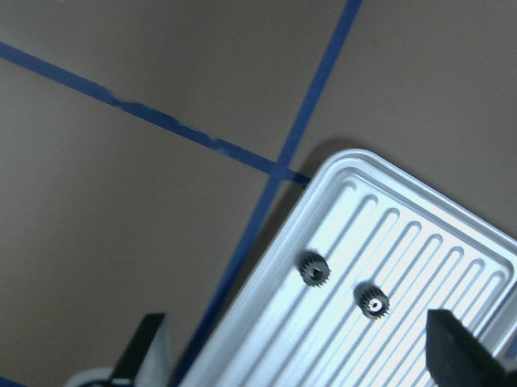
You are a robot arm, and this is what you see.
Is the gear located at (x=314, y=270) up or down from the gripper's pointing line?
down
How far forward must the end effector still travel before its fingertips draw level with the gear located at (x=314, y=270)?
approximately 15.5 centimetres
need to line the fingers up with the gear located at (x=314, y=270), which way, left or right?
right
